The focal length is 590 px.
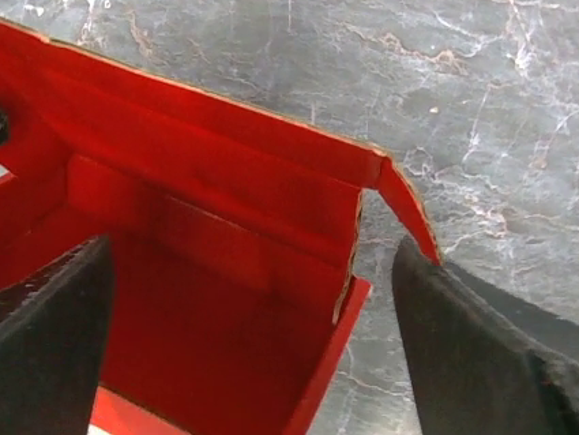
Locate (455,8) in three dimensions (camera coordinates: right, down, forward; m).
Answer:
(0.067, -0.085, 0.238)

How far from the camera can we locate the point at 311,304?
0.690 feet

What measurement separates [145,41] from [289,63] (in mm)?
63

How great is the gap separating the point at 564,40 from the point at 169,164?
0.535 ft

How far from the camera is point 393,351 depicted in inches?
8.76

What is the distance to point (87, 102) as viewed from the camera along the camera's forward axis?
0.535 ft

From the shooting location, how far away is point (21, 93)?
6.94 inches

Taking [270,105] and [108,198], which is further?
[270,105]

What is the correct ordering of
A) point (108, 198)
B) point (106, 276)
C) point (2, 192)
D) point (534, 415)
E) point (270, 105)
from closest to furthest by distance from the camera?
point (534, 415), point (106, 276), point (2, 192), point (108, 198), point (270, 105)

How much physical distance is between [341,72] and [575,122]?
92 millimetres

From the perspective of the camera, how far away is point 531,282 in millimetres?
222

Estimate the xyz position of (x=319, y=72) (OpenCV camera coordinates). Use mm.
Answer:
(12, -59, 238)

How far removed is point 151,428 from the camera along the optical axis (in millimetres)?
152

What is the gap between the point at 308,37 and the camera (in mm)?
241

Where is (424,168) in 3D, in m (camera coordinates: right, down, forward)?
(0.052, -0.019, 0.230)

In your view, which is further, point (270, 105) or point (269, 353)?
point (270, 105)

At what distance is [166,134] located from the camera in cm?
16.3

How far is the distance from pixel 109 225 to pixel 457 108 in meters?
0.14

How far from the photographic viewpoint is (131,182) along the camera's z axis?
20.8 cm

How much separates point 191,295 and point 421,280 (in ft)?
0.35

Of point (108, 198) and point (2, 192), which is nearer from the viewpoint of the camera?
point (2, 192)

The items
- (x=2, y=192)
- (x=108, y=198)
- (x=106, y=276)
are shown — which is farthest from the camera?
(x=108, y=198)

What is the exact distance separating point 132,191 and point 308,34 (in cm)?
9.7
